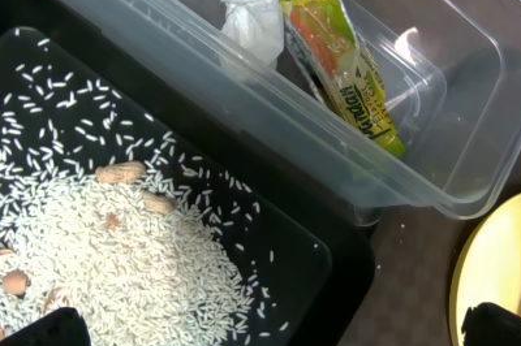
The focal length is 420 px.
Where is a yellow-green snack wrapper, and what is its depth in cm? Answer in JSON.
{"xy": [335, 60], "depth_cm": 27.7}
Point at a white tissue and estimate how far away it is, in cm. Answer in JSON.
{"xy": [253, 26], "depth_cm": 25.1}
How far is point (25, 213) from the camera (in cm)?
23.3
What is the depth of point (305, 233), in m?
0.277
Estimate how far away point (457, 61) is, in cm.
29.2
